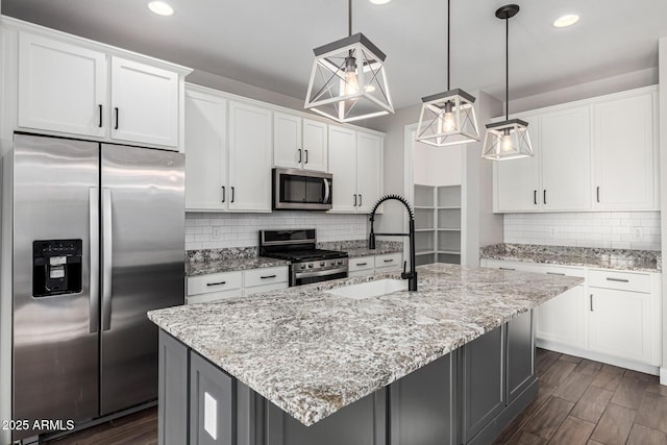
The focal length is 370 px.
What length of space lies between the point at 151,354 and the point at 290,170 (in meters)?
2.03

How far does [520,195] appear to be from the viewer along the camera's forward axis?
4012 mm

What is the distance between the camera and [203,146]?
313 cm

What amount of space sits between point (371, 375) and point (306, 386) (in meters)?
0.17

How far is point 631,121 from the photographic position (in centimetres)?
327

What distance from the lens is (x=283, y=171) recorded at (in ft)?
12.0

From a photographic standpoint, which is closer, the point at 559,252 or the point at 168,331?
the point at 168,331

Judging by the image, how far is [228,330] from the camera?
1.29 meters

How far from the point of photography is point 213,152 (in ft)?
10.5

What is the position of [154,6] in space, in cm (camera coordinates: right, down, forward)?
(-116, -140, 238)

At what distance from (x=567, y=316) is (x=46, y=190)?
425 cm

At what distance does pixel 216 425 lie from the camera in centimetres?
116

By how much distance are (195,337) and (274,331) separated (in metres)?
0.26

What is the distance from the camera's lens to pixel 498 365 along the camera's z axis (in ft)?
6.96

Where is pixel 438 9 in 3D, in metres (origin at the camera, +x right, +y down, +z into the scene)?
(0.70, -1.42, 2.44)

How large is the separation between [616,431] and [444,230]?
3780 millimetres

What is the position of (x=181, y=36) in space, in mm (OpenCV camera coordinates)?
(-1158, -1416, 2799)

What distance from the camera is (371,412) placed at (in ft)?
4.39

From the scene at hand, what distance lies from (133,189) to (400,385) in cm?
201

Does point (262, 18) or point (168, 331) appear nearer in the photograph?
point (168, 331)

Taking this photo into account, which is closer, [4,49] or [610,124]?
[4,49]

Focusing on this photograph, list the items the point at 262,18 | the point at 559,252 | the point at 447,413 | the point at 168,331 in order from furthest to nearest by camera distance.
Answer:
1. the point at 559,252
2. the point at 262,18
3. the point at 447,413
4. the point at 168,331

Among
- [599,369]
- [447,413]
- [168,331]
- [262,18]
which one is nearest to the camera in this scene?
[168,331]
